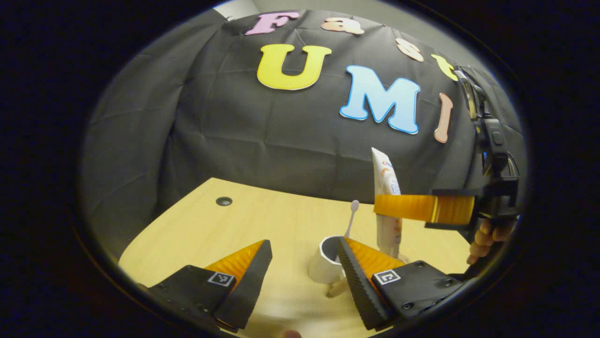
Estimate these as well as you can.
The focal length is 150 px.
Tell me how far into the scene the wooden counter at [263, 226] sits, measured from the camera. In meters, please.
0.390 meters

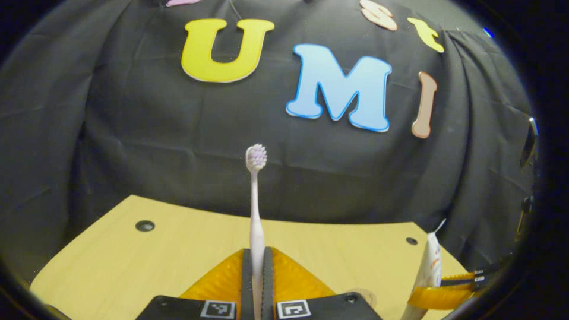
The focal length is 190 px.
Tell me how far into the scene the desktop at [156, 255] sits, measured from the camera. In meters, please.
0.303 meters

